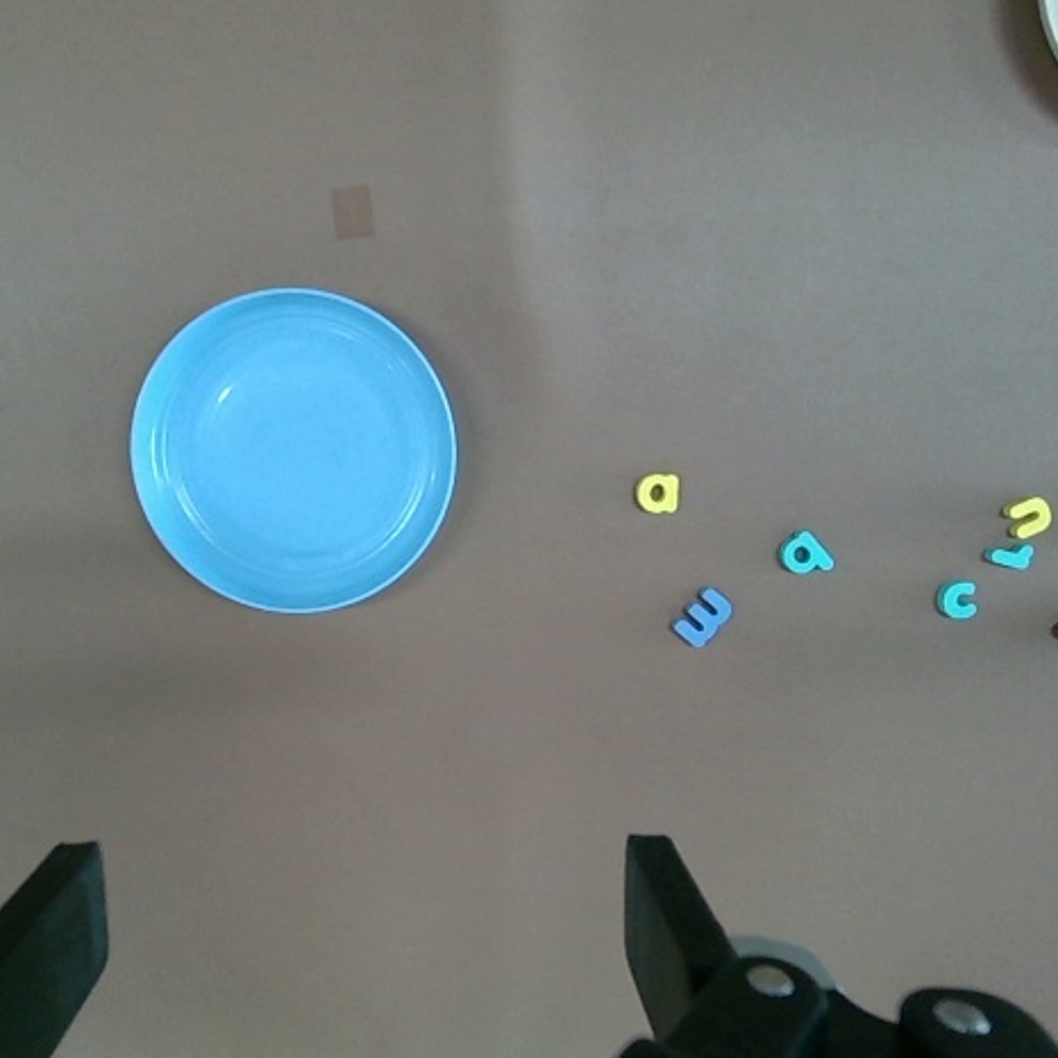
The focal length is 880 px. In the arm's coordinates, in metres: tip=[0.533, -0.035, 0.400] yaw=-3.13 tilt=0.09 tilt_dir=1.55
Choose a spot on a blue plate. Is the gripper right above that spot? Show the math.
Blue plate: pixel (294, 446)
Spot straight below the gripper: (410, 508)
Gap right in the picture ≈ -0.072 m
Gap up in the picture ≈ 0.040 m
Picture right, in the arm's axes = (cos(yaw), sin(yaw)) = (cos(-3.13), sin(-3.13)) = (-1.000, -0.012)
Picture up, in the arm's axes = (-sin(yaw), cos(yaw)) = (0.012, -1.000)
Move = gap right × picture right + gap up × picture up = -0.072 × (-1.000, -0.012) + 0.040 × (0.012, -1.000) = (0.072, -0.039) m
New position = tip + move = (0.533, -0.035) + (0.072, -0.039) = (0.605, -0.074) m
Distance to move = √(0.072² + (-0.039)²) = 0.082 m
Lined up (within 0.02 m)? 0.082 ≥ 0.02, so no
